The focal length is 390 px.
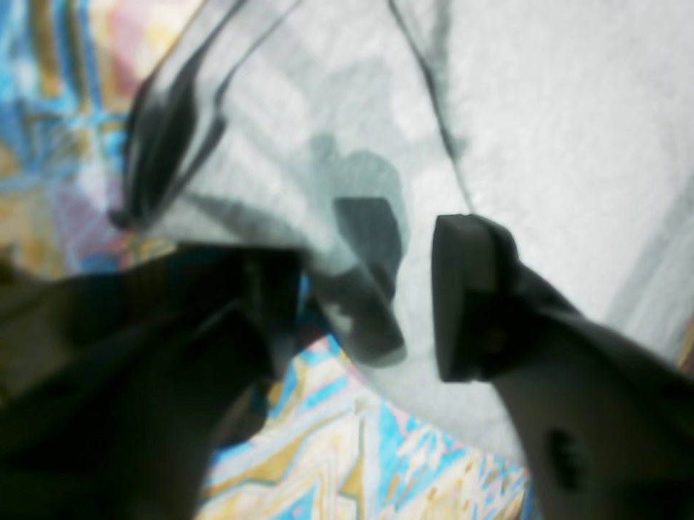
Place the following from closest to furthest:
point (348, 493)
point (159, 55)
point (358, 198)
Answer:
point (159, 55)
point (358, 198)
point (348, 493)

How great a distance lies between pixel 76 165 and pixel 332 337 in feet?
0.265

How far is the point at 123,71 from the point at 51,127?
0.055ft

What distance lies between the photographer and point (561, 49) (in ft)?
0.538

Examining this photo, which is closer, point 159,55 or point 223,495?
point 159,55

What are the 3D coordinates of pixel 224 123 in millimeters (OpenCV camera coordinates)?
(-26, -29, 87)

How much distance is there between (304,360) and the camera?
4.91 inches

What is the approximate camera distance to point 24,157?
7.5 centimetres

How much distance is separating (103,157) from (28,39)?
21 mm

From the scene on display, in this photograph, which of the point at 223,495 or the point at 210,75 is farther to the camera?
the point at 223,495

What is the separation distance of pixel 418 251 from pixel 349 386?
5.4 cm

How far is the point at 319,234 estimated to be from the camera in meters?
0.106

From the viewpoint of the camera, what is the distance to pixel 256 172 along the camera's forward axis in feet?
0.304

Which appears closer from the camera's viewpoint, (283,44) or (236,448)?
(283,44)

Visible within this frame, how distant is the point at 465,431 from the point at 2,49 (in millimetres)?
206

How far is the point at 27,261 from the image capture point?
0.079 metres

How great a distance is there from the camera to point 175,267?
0.088 metres

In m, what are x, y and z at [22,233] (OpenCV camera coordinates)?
(-0.060, -0.005, 0.078)

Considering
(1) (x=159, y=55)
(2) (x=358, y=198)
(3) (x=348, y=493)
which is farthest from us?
(3) (x=348, y=493)

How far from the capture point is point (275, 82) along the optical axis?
92mm

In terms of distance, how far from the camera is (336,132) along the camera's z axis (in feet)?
0.344

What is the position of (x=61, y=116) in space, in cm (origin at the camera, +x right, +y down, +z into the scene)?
(-5.2, -2.6, 7.6)

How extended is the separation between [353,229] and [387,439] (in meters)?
0.095
